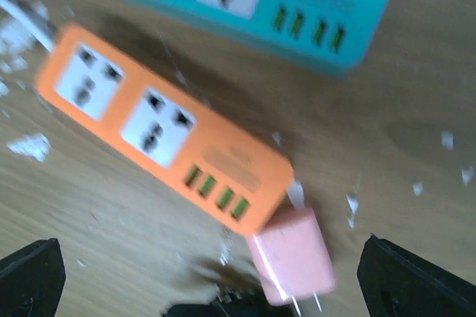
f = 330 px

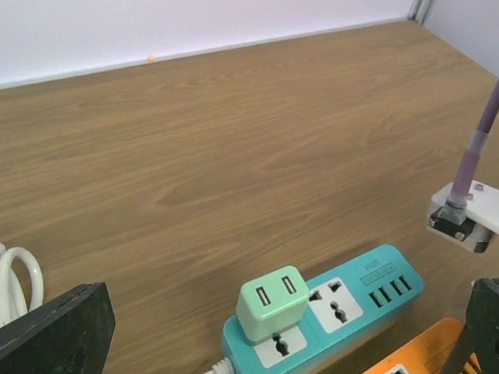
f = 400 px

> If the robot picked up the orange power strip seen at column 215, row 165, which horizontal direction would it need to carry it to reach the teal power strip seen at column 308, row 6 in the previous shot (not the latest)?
Right.
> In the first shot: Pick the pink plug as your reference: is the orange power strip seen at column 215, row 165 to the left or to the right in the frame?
Left.
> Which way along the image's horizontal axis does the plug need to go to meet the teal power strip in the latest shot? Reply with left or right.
Right.
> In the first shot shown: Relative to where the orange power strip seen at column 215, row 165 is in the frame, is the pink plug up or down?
Down.
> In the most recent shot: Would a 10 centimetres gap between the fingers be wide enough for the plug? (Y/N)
Y.
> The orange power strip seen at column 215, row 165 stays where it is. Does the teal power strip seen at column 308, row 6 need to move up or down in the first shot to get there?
Down.
